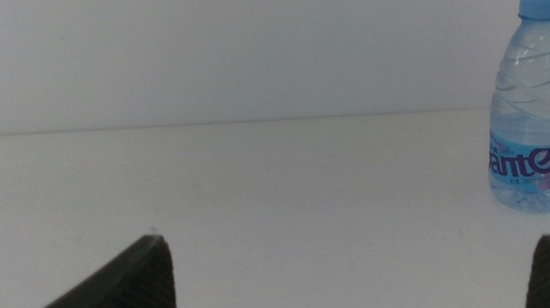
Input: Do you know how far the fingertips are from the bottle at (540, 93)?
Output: About 339 mm.
